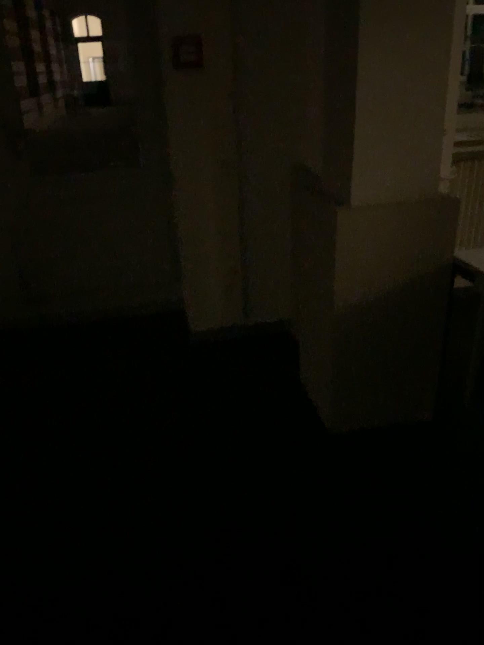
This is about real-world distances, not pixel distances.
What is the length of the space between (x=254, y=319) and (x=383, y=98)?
5.26ft

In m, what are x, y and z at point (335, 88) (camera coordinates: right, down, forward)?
(0.35, -0.84, 2.00)

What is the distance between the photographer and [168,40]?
2.49 m

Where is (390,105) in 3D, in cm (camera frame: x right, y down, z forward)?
(51, -72, 185)

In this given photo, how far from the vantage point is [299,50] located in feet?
8.54

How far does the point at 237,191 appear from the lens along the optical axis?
284 cm

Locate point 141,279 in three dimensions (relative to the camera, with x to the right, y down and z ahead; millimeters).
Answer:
(-634, -228, 3441)

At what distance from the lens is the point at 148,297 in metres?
3.50

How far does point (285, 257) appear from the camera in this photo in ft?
9.92

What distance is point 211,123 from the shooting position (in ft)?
8.58

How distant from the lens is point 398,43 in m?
1.77

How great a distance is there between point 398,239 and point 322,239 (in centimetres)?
30

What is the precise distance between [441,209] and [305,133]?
0.99 meters

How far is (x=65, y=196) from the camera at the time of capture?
10.4ft

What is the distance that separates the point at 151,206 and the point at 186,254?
0.48 metres

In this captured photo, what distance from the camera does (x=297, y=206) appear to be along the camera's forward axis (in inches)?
114
